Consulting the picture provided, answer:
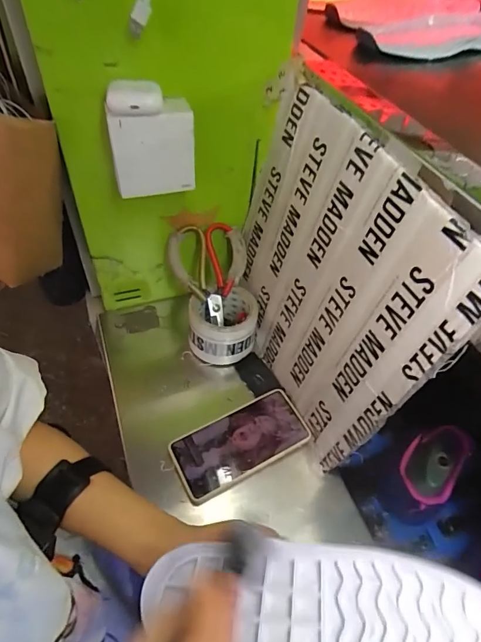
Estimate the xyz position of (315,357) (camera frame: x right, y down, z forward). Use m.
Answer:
(0.090, 0.044, 0.474)

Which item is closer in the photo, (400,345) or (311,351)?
(400,345)

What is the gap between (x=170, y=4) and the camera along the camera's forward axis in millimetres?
403

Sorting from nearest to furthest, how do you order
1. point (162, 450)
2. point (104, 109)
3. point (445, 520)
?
point (104, 109)
point (445, 520)
point (162, 450)

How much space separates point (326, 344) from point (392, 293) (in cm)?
11.9

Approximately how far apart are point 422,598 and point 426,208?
0.279 m

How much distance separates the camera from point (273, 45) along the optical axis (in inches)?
16.99

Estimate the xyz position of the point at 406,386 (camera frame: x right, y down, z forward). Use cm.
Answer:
(14.6, 5.8, 35.1)

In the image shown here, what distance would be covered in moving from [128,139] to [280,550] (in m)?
0.399

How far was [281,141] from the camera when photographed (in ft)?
1.585

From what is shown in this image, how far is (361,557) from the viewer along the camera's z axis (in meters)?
0.295

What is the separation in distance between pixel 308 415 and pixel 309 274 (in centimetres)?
18.0

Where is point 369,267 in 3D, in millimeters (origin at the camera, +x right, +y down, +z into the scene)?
(122, -50, 375)

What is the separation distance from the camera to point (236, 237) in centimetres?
57.8

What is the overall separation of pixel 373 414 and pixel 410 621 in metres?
0.169

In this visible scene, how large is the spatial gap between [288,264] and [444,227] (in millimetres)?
226

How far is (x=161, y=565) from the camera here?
0.313m

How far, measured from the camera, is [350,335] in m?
0.408

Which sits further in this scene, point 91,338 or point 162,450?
point 91,338

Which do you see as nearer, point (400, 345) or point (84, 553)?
point (400, 345)

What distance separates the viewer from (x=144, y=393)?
857 millimetres

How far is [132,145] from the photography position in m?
0.404

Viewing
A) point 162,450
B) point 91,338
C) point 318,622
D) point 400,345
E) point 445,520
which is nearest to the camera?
point 318,622
